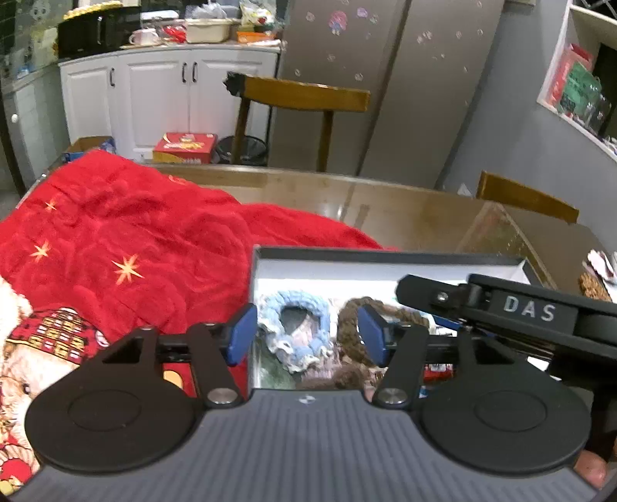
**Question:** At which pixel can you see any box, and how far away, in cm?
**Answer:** <385, 255>, 25 centimeters

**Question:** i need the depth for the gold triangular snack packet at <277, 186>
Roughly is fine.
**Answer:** I can't answer that: there isn't a gold triangular snack packet in the photo.

